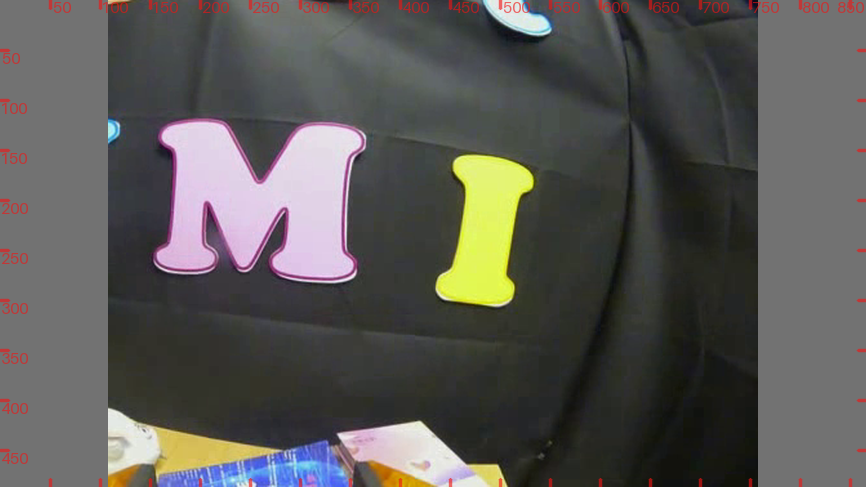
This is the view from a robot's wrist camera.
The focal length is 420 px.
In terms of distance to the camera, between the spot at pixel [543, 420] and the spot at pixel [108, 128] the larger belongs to the spot at pixel [543, 420].
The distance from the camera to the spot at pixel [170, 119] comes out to 616 mm.
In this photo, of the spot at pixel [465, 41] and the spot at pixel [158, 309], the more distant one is the spot at pixel [465, 41].
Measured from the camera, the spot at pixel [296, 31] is 670 mm away.
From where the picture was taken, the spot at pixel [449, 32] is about 750 mm away.
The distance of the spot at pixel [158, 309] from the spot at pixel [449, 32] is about 831 mm.
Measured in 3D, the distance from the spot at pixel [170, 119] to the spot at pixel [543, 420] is 1044 mm.
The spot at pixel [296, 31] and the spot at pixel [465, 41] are 321 mm apart.
